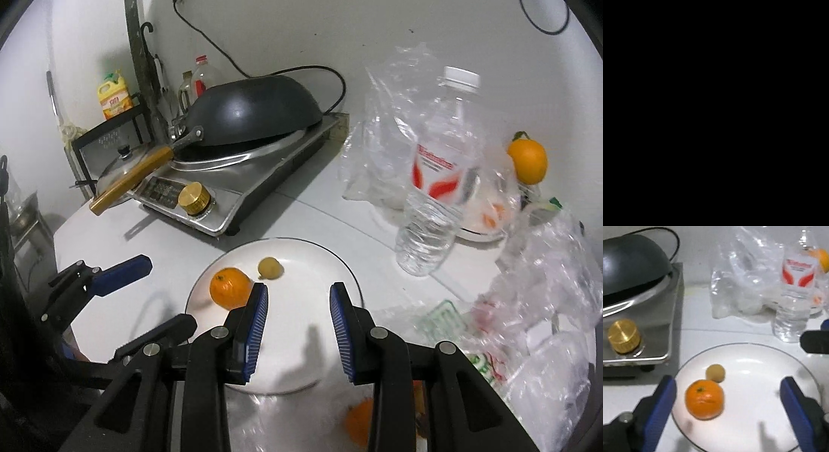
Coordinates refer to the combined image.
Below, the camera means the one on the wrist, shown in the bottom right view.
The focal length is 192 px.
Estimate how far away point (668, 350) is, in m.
0.216
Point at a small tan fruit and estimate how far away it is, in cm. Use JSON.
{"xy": [715, 372], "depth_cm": 24.0}
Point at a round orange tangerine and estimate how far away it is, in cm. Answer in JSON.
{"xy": [704, 399], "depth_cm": 18.6}
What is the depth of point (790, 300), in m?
0.302
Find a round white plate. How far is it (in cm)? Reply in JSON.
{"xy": [753, 445], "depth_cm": 17.2}
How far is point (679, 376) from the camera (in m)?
0.228
